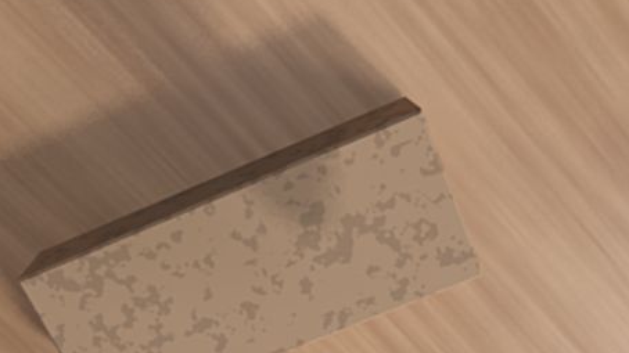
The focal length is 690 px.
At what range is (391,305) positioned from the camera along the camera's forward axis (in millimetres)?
171

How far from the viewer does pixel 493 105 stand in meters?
0.18

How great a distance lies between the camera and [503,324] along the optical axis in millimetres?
198

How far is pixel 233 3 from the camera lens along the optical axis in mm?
168

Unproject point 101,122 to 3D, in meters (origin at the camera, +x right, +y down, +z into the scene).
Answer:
(-0.055, -0.014, 0.173)

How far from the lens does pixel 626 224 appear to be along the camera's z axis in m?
0.19

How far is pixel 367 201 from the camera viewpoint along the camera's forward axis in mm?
164

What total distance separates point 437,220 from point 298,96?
0.05 meters

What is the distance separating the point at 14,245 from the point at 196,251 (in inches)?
2.17

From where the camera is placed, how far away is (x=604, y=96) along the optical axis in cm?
18.2

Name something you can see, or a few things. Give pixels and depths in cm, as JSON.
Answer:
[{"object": "box", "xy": [254, 262], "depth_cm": 16.5}]

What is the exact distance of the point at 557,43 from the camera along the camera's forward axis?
178 millimetres

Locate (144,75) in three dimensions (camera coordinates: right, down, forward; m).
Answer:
(-0.043, -0.026, 0.171)

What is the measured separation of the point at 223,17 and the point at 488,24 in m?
0.07
